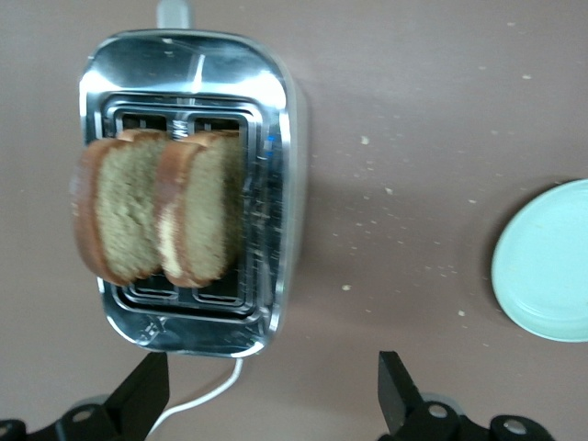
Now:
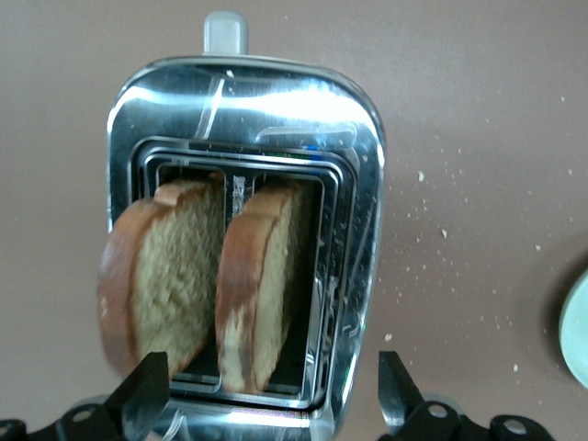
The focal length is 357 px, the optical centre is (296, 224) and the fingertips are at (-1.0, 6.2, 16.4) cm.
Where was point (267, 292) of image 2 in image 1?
[198, 202]
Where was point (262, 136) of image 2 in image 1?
[193, 87]
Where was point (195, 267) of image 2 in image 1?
[152, 196]
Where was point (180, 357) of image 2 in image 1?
[141, 266]
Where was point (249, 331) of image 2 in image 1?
[178, 223]
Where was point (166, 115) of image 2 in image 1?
[123, 74]
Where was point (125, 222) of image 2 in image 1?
[89, 149]
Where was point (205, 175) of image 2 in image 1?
[160, 125]
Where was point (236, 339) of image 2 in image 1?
[169, 231]
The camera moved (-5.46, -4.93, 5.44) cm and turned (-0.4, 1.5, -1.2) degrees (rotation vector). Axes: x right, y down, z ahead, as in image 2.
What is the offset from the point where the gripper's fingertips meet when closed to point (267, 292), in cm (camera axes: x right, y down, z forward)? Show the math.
In image 1: (198, 202)
Lens distortion: small
Without the rotation = (198, 202) rotated by (0.4, -1.5, 1.2) degrees = (188, 197)
Shift in y = 197 - 292 = -95 px
Pixels from centre = 197 - 224 = -27 px
Depth = (focal length × move down - pixels from centre × move ahead) / shift = (357 × (-4.93) - (-27) × 5.44) / (-95) = (-1760.01 - (-146.88)) / (-95) = -1613.13 / (-95) = 17.0 cm
Right of the camera = (x - centre x) × depth / focal length = (267 - 296) × 17.0 / 357 = -1.4 cm
Down from the camera = (y - centre y) × depth / focal length = (292 - 224) × 17.0 / 357 = 3.2 cm
Offset = (right, down, depth) - fingertips = (-1.4, 3.2, 17.0) - (-1.0, 6.2, 16.4) = (-0.4, -3.0, 0.6) cm
Would closing now pinch that exact spot? no
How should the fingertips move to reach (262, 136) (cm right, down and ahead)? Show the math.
In image 1: (193, 87)
Lens distortion: small
Without the rotation = (193, 87) rotated by (0.4, -1.5, 1.2) degrees = (185, 81)
Shift in x = 185 - 262 = -77 px
Pixels from centre = 185 - 296 = -111 px
Depth = (focal length × move right - pixels from centre × move ahead) / shift = (357 × (-5.46) - (-111) × 5.44) / (-77) = (-1949.22 - (-603.84)) / (-77) = -1345.38 / (-77) = 17.5 cm
Right of the camera = (x - centre x) × depth / focal length = (262 - 296) × 17.5 / 357 = -1.7 cm
Down from the camera = (y - centre y) × depth / focal length = (136 - 224) × 17.5 / 357 = -4.3 cm
Offset = (right, down, depth) - fingertips = (-1.7, -4.3, 17.5) - (-1.0, 6.2, 16.4) = (-0.7, -10.5, 1.1) cm
Would closing now pinch that exact spot? no
